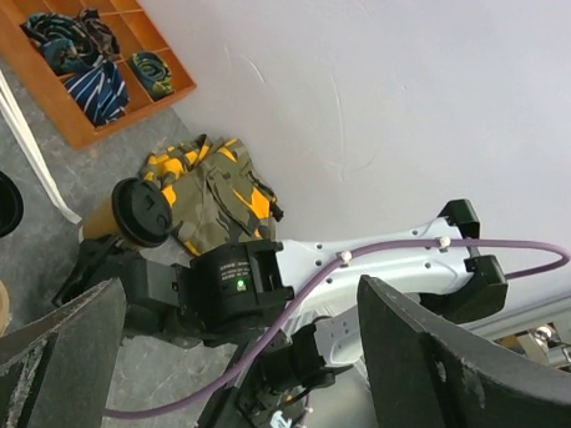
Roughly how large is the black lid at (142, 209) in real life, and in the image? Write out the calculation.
Actual span ~ 7.6 cm
Endpoints: (142, 181), (142, 245)
Span in the image = 245 - 181 = 64 px
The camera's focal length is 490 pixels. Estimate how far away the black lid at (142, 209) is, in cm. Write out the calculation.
Depth = focal length * actual span / span in the image = 490 * 7.6 / 64 = 58.2 cm
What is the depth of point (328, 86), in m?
0.879
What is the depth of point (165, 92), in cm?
84.3
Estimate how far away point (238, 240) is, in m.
0.840
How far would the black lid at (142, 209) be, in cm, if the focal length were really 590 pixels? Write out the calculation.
Depth = focal length * actual span / span in the image = 590 * 7.6 / 64 = 70.1 cm
